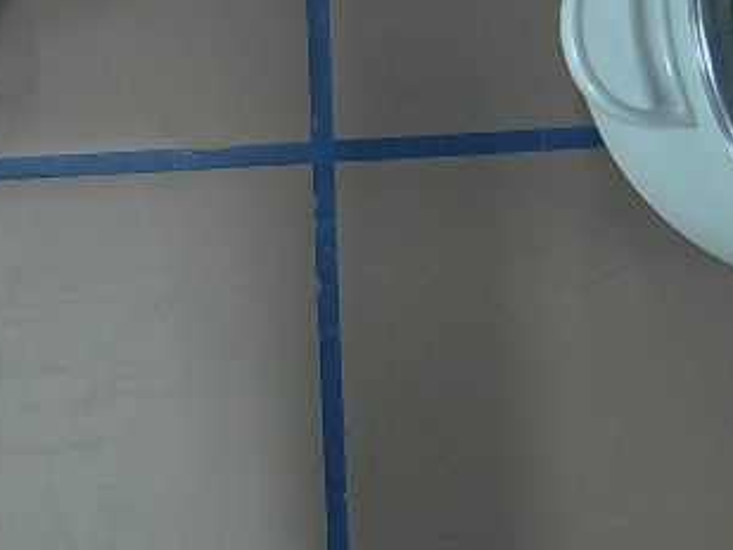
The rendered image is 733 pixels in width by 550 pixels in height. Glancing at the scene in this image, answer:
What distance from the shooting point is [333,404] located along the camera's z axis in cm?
50.8

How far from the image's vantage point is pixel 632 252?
51.6cm

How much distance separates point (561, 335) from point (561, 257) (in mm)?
36

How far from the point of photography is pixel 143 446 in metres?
0.499

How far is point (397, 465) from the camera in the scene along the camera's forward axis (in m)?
0.516

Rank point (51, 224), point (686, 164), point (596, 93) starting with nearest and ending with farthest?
point (596, 93) → point (686, 164) → point (51, 224)

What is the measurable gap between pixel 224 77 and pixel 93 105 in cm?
5.9

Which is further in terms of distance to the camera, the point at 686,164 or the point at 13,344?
the point at 13,344

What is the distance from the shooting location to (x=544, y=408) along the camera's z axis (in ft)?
1.709

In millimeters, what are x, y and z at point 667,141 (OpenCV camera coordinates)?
(108, -49, 413)

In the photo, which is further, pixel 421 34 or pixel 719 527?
pixel 719 527

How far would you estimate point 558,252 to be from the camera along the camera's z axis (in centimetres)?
51.1

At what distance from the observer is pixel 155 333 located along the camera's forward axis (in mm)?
492

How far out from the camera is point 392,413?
0.512 metres

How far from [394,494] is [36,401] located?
17.2 cm

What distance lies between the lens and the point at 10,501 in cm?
49.4

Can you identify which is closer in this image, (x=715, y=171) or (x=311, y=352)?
(x=715, y=171)

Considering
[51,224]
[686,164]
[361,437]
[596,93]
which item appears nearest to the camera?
[596,93]

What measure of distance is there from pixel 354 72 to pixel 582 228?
12.5cm

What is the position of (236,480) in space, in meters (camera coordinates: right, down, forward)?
(-0.061, 0.096, 0.507)

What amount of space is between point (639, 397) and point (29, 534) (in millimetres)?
291

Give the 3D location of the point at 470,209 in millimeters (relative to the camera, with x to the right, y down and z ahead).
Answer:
(46, -29, 503)

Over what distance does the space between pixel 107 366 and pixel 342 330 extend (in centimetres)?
10.9
